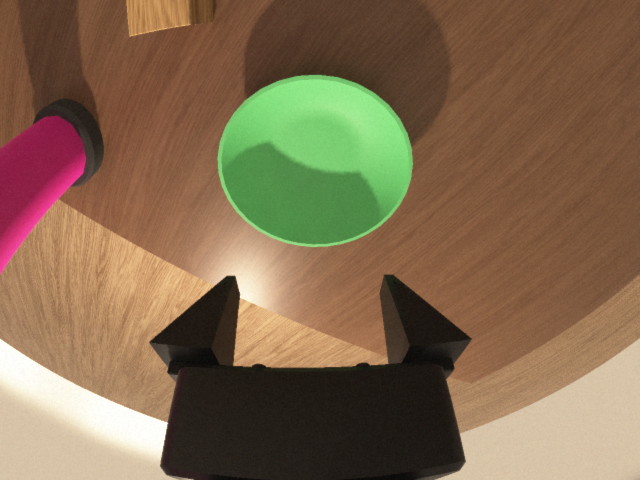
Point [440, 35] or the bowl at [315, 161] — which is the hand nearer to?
closer: the bowl at [315, 161]

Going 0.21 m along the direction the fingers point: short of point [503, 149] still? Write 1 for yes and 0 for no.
0

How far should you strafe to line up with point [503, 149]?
Should be 0.175 m to the right.

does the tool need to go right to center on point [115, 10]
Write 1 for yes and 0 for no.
0

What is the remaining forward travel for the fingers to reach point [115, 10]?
0.142 m more.

